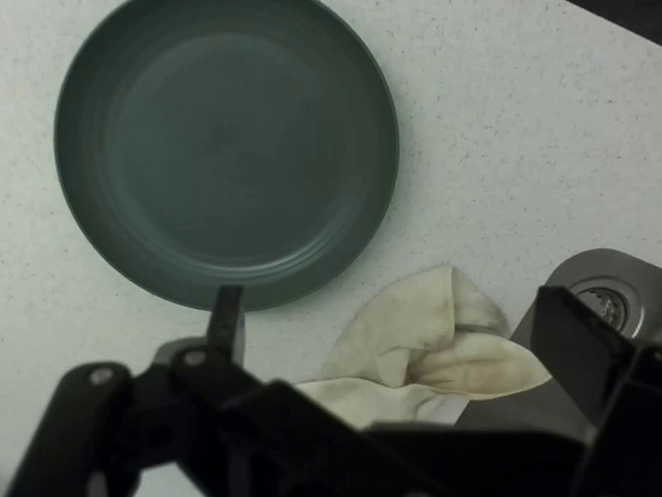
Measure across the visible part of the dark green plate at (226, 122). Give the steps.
True size ≈ 24.9 cm
Edges: (55, 135), (397, 146)
Size in pixels = √((397 - 55)² + (146 - 135)²) = 342 px
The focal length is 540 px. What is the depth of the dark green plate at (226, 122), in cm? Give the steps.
Depth = focal length × true size / size in pixels = 540 × 24.9 / 342 = 39.3 cm
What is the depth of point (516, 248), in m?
0.453
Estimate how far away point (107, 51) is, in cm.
37.9
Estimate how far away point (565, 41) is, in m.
0.398
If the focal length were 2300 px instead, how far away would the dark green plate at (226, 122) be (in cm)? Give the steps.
Depth = focal length × true size / size in pixels = 2300 × 24.9 / 342 = 167.5 cm
